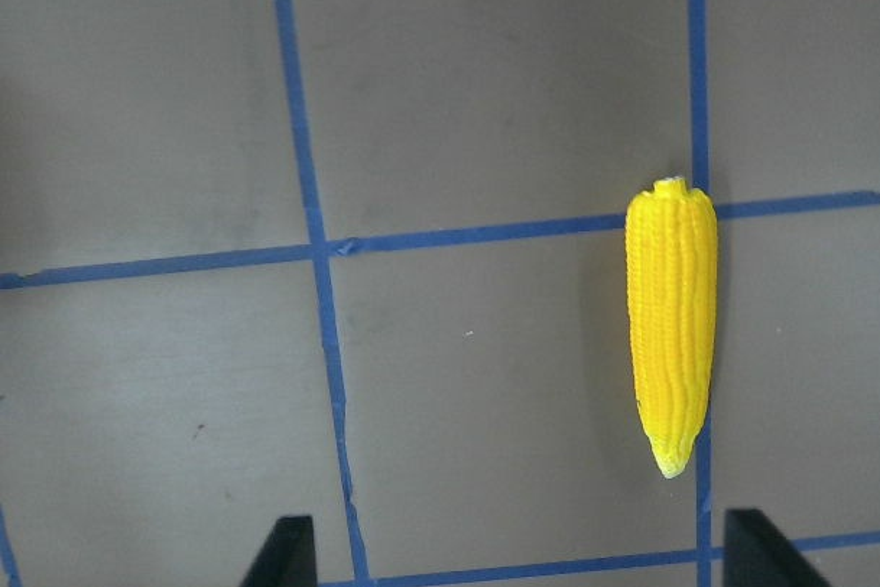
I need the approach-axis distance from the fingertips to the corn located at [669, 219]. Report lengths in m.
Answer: About 0.219m.
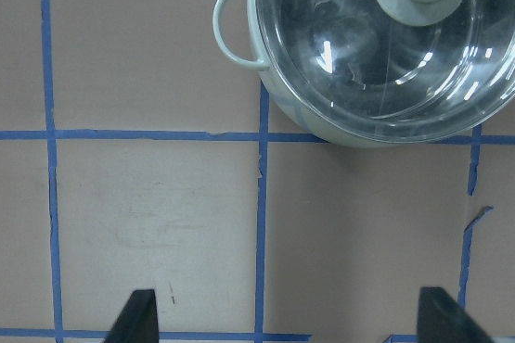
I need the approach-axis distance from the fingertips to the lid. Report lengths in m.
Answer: About 0.286m.
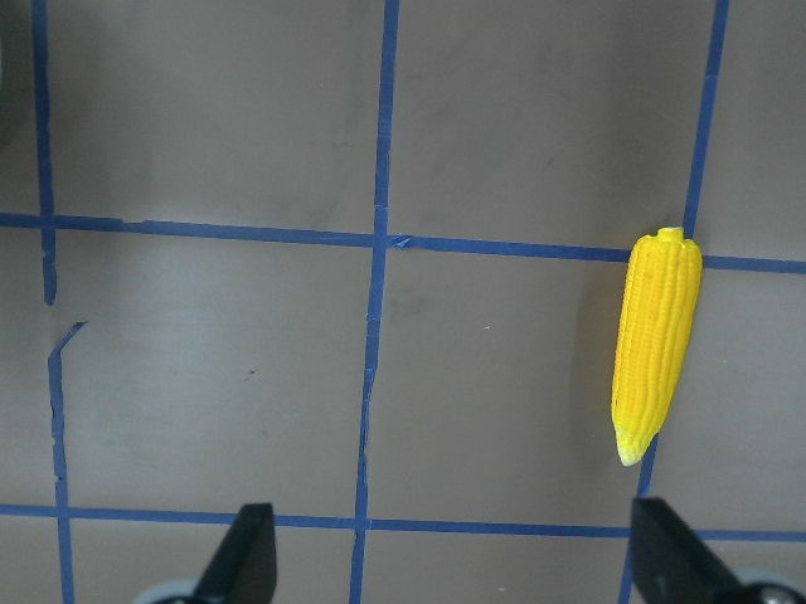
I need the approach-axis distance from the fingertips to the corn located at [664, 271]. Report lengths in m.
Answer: About 0.260m.
